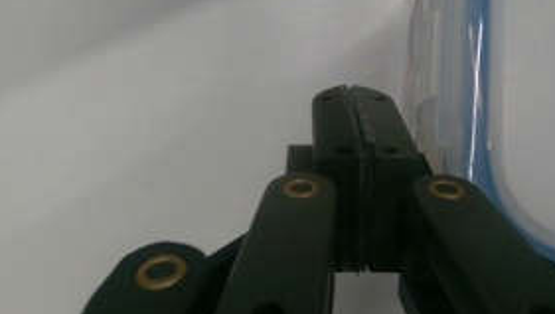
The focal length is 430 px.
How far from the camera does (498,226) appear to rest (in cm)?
6.6

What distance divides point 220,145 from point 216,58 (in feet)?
0.103

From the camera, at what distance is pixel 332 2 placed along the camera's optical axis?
0.154 meters

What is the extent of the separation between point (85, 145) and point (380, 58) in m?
0.100

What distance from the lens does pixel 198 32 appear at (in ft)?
0.493

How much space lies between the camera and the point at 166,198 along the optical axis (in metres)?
0.133

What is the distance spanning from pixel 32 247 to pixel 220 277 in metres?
0.086

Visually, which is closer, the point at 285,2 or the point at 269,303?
the point at 269,303

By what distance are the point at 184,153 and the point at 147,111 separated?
0.063ft

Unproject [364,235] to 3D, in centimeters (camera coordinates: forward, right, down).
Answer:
(8.3, 1.7, 1.5)

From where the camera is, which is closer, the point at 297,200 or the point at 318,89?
the point at 297,200

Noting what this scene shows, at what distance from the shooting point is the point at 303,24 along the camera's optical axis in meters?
0.151

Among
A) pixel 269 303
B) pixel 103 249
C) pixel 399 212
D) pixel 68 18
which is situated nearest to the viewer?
pixel 269 303

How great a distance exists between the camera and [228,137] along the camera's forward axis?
0.455 ft

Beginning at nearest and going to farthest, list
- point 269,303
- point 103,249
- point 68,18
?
point 269,303 → point 103,249 → point 68,18

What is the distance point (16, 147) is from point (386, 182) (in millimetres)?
115

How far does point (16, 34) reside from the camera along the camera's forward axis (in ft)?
0.492

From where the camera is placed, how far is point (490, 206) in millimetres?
71

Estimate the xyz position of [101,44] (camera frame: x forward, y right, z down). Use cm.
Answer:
(14.9, -5.9, -3.8)

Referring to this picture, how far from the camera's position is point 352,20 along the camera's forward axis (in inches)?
5.98

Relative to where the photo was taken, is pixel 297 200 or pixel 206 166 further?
pixel 206 166

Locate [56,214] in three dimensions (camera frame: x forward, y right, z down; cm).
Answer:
(13.2, -6.4, 1.6)

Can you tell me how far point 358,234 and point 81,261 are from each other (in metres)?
0.084
